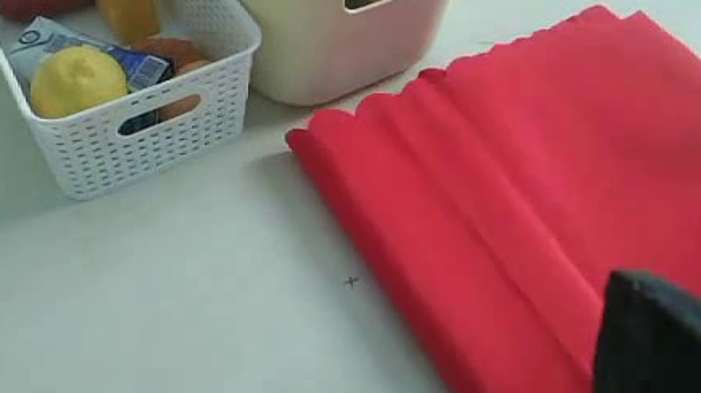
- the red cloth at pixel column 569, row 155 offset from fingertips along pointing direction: 37.7 cm
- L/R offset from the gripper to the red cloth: right 18.4 cm
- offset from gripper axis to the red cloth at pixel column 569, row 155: right 18.4 cm / down 13.7 cm
